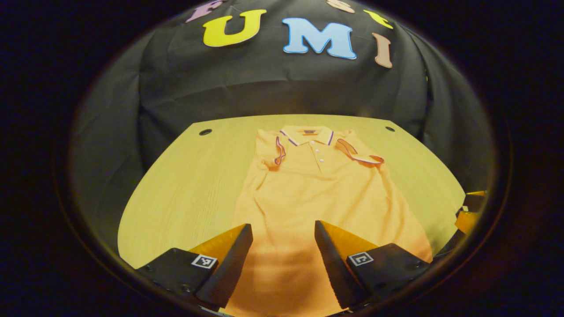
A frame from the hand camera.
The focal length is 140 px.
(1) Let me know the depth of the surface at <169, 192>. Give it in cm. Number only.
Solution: 24.5
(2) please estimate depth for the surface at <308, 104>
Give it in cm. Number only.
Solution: 67.8
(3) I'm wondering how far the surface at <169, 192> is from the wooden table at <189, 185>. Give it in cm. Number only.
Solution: 6.0
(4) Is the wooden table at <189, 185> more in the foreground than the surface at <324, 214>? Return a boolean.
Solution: False
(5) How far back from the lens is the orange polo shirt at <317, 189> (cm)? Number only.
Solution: 26.8
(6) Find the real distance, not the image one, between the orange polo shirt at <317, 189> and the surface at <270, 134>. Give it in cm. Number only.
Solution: 26.4
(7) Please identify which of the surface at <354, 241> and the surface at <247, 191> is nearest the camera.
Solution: surface at <354, 241>
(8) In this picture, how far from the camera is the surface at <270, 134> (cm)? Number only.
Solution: 44.4
